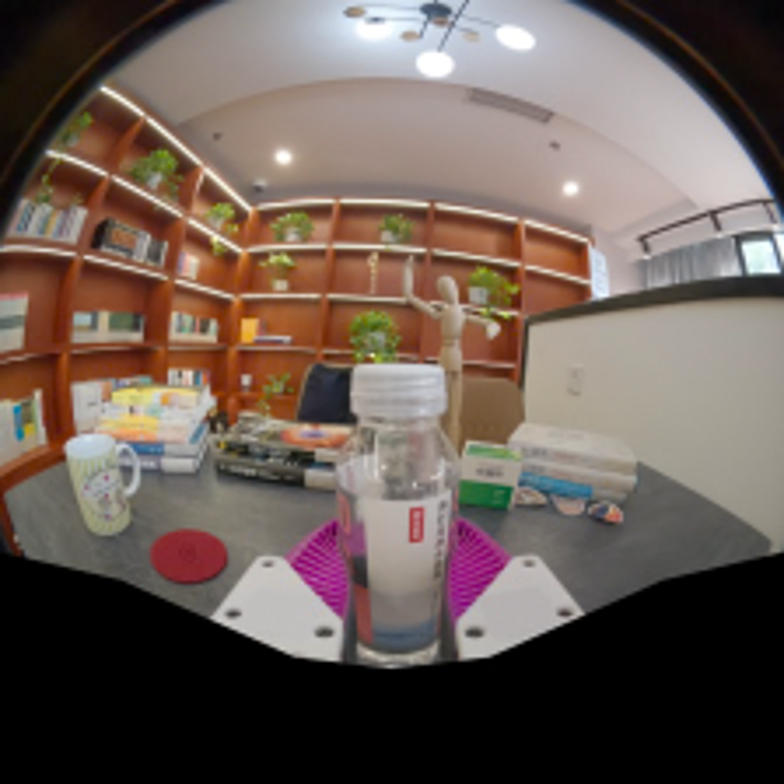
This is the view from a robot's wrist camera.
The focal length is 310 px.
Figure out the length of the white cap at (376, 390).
3.2 cm.
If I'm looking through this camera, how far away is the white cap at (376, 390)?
10.3 cm.
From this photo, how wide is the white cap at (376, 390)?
1.6 cm.
